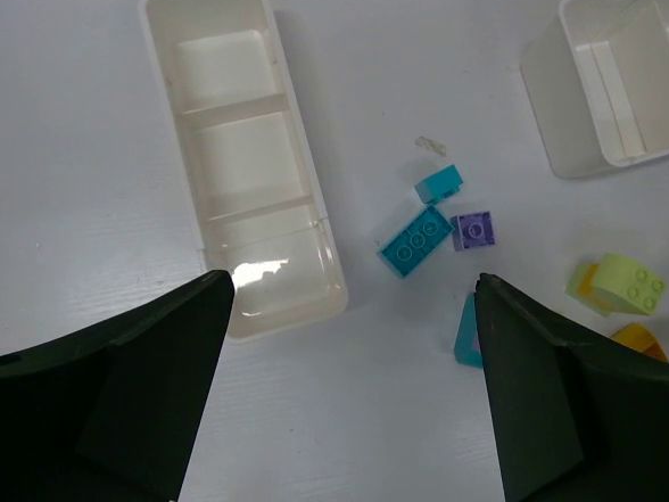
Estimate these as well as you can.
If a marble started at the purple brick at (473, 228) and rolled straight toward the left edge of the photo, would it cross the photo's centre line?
Yes.
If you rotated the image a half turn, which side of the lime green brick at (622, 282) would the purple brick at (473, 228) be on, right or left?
Right.
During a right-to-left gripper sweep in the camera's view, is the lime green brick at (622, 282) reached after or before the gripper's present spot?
Before.
